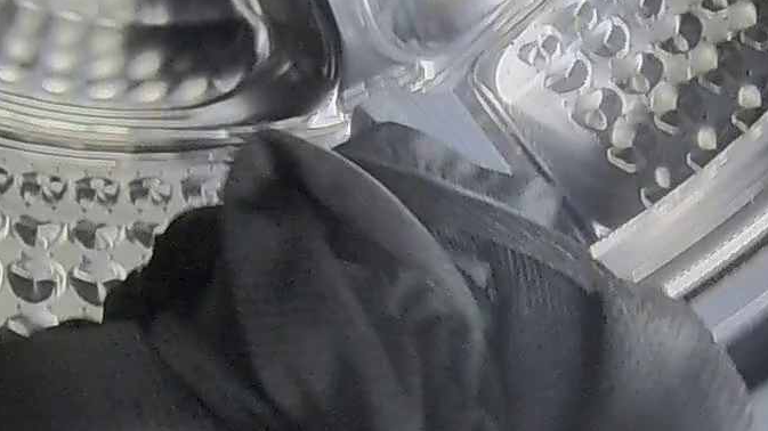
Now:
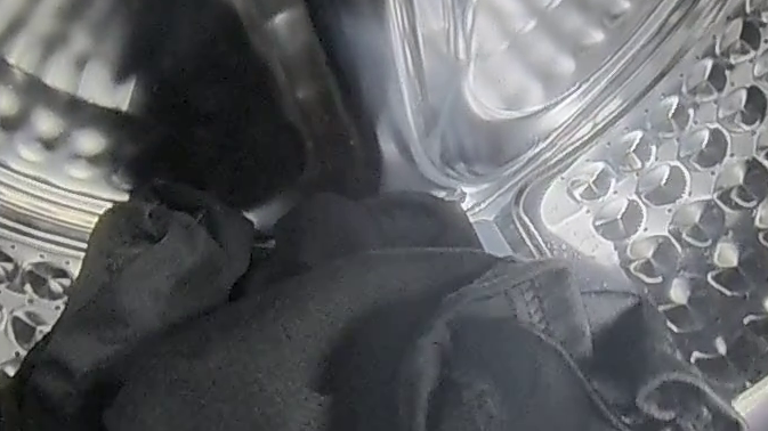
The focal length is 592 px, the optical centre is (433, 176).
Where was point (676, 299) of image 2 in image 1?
[621, 142]
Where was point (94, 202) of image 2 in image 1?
[75, 113]
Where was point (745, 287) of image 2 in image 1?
[683, 124]
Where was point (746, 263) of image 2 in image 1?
[684, 104]
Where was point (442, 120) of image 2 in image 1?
out of view
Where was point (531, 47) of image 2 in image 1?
out of view
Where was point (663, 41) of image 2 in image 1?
out of view
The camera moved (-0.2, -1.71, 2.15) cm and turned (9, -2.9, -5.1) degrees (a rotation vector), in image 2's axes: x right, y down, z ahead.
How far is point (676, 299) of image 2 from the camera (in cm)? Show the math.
In image 1: (621, 142)
Lens distortion: too large to triangulate
Depth by eye ≈ 24.6 cm
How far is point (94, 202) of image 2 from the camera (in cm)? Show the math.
In image 1: (75, 113)
Lens distortion: too large to triangulate
Depth by eye ≈ 26.4 cm
